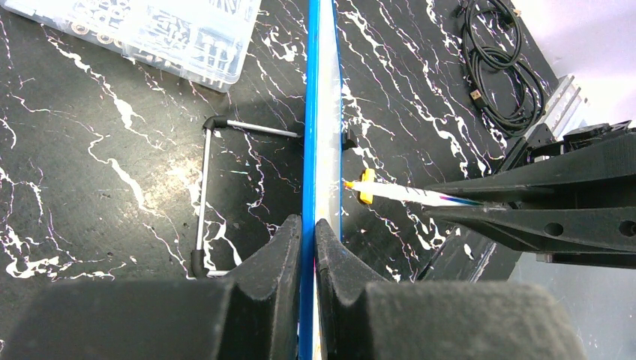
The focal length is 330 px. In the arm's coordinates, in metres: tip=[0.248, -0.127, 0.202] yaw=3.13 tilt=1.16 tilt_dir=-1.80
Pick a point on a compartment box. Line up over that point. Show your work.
Compartment box: pixel (150, 31)
Going straight down, the gripper lands at: (221, 240)
Offset right in the image ≈ -0.083 m
Offset up in the image ≈ 0.191 m
Image right, in the arm's axes = (cos(yaw), sin(yaw)) = (cos(3.13), sin(3.13)) = (-1.000, 0.012)
Image up, in the arm's axes = (-sin(yaw), cos(yaw)) = (-0.012, -1.000)
Move = offset right · image right + offset up · image up = -0.083 · (-1.000, 0.012) + 0.191 · (-0.012, -1.000) = (0.081, -0.192) m
New position = tip + move = (0.248, -0.127) + (0.081, -0.192) = (0.329, -0.319) m
Distance to move = √(0.081² + (-0.192)²) = 0.208 m
Already lined up (within 0.02 m)? 0.208 ≥ 0.02, so no
